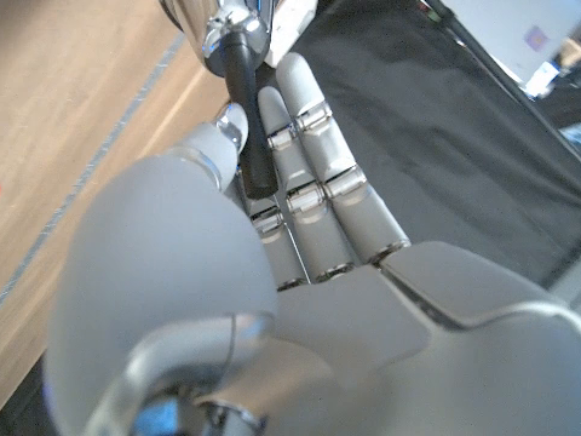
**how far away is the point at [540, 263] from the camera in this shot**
61.5 cm

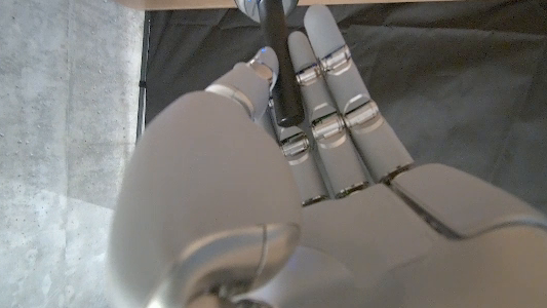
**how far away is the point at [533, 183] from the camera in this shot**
42.2 cm

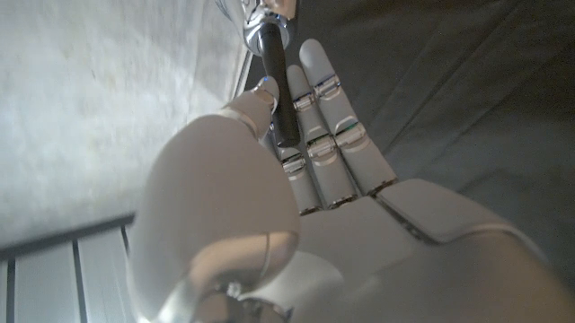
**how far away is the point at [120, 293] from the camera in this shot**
101.2 cm

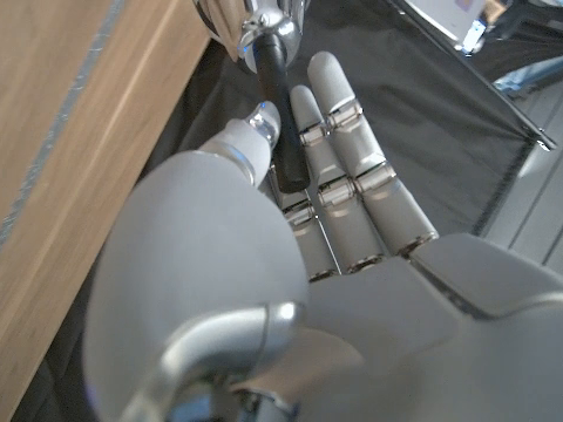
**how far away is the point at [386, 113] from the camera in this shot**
62.2 cm

